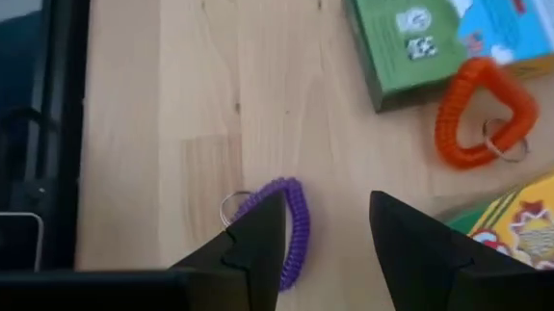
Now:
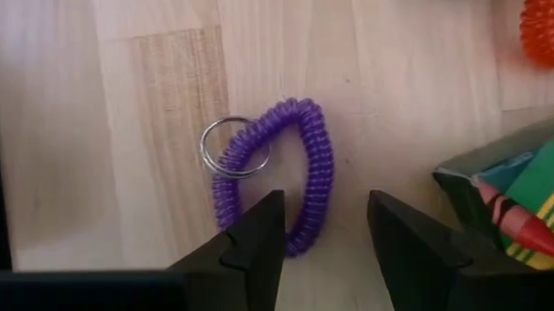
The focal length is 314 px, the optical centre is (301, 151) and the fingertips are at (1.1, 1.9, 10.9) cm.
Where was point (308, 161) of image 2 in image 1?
[293, 220]
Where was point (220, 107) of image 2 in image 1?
[236, 185]
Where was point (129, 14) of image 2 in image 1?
[182, 126]
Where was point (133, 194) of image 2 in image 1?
[172, 245]
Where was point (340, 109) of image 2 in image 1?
[319, 188]
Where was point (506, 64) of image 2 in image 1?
[433, 165]
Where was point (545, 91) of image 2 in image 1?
[462, 184]
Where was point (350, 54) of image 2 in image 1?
[327, 154]
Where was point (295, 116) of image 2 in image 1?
[283, 188]
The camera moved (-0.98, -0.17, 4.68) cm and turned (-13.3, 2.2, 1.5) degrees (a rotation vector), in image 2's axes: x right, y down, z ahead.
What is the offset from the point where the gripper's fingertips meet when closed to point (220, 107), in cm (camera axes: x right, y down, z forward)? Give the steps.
Same point in image 1: (236, 185)
Lens distortion: small
Without the rotation = (236, 185) rotated by (13.3, -2.2, -1.5) degrees = (223, 114)
Disparity in y = 114 − 107 = 7 px, too small to triangulate
Estimated depth ≈ 10.8 cm
Right of the camera = (x − centre x) × depth / focal length = (220 − 301) × 10.8 / 314 = -2.8 cm
Down from the camera = (y − centre y) × depth / focal length = (107 − 151) × 10.8 / 314 = -1.5 cm
From the fingertips = (right, down, depth) − fingertips = (-2.8, -1.5, 10.8) − (1.1, 1.9, 10.9) = (-3.9, -3.4, -0.1) cm
Would the fingertips close on that exact spot? no
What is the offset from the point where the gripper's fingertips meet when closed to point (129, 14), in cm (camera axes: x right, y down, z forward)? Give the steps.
Same point in image 1: (182, 126)
Lens distortion: small
Without the rotation = (182, 126) rotated by (13.3, -2.2, -1.5) degrees = (160, 52)
Disparity in y = 52 − 14 = 38 px
Pixels from centre = 52 − 151 = -99 px
Depth = (focal length × move down − pixels from centre × move ahead) / disparity = (314 × (-0.17) − (-99) × 4.68) / 38 = (-53.38 − (-463.32)) / 38 = 409.94 / 38 = 10.8 cm
Right of the camera = (x − centre x) × depth / focal length = (129 − 301) × 10.8 / 314 = -5.9 cm
Down from the camera = (y − centre y) × depth / focal length = (14 − 151) × 10.8 / 314 = -4.7 cm
From the fingertips = (right, down, depth) − fingertips = (-5.9, -4.7, 10.8) − (1.1, 1.9, 10.9) = (-7.0, -6.6, -0.1) cm
Would the fingertips close on that exact spot? no
